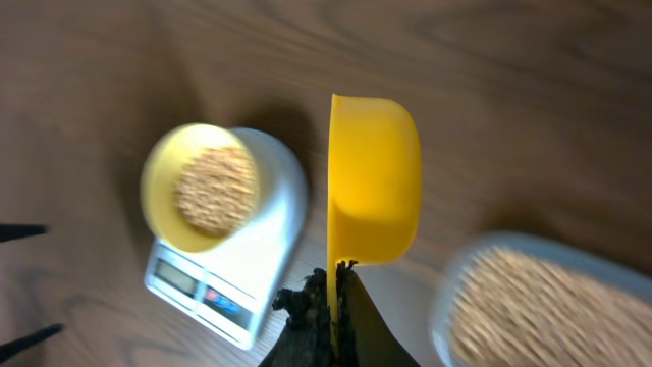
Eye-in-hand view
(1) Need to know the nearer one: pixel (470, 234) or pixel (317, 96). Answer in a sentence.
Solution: Pixel (470, 234) is nearer the lens.
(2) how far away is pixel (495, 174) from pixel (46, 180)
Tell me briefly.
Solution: 0.591 m
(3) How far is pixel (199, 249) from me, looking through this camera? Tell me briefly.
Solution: Maybe 0.305 m.
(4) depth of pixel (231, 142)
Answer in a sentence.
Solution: Pixel (231, 142) sits about 0.314 m away.
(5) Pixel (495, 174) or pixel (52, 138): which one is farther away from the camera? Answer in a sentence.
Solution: My answer is pixel (52, 138).
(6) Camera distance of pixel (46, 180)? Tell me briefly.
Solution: About 0.478 m.
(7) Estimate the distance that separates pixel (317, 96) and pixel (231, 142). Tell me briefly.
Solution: 0.111 m
